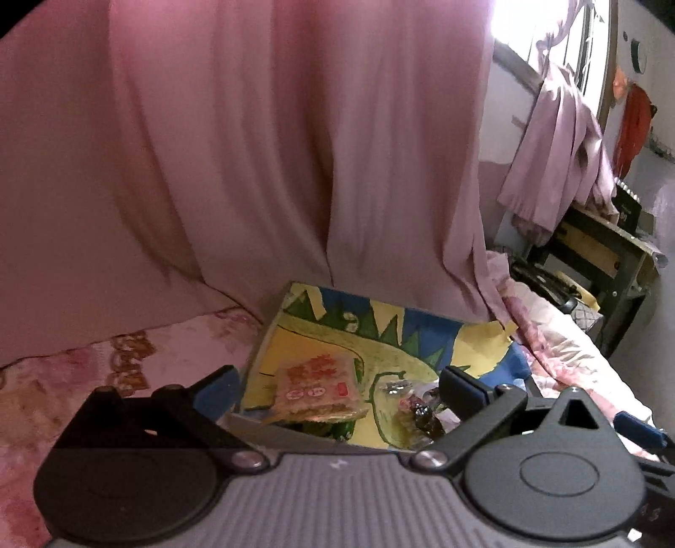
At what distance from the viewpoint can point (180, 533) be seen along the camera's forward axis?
0.035m

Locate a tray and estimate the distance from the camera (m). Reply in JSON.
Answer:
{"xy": [422, 350], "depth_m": 0.425}

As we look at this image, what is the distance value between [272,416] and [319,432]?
0.040 m

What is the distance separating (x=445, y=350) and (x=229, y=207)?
0.360 meters

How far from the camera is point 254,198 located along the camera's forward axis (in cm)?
40.1

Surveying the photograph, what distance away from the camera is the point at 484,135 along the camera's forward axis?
593 millimetres

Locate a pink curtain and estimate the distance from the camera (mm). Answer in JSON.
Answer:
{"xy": [295, 169], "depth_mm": 422}

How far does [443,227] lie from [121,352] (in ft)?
1.700

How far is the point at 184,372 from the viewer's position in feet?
0.912

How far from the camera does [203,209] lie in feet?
1.153

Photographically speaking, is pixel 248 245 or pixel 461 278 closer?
pixel 248 245

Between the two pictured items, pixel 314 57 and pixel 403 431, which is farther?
pixel 314 57

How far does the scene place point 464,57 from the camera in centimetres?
34.7

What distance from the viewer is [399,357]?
402 millimetres

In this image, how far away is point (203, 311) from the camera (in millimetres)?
364

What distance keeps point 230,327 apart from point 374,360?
7.15 inches

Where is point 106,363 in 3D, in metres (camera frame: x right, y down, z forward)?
(-0.234, 0.070, 0.244)

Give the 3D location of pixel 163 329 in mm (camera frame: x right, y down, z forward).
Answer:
(-200, 41, 314)

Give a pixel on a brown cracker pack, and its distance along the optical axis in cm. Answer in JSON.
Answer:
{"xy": [317, 388], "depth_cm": 25.3}

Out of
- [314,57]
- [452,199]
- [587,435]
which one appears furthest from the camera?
[452,199]
